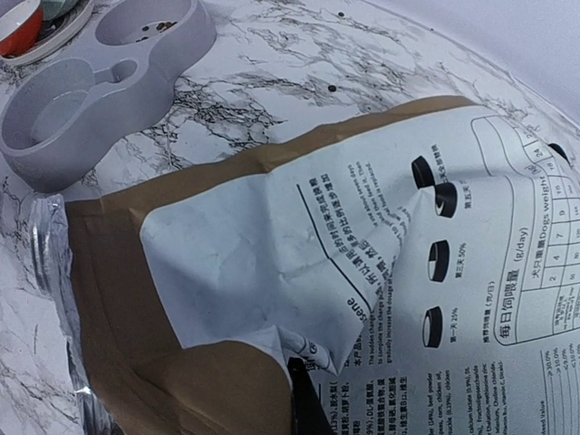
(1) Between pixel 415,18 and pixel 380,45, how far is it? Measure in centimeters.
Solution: 12.3 centimetres
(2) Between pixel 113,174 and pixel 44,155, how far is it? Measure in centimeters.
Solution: 7.3 centimetres
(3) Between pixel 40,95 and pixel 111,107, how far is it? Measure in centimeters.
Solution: 13.6 centimetres
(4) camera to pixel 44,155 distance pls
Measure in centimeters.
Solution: 22.8 centimetres
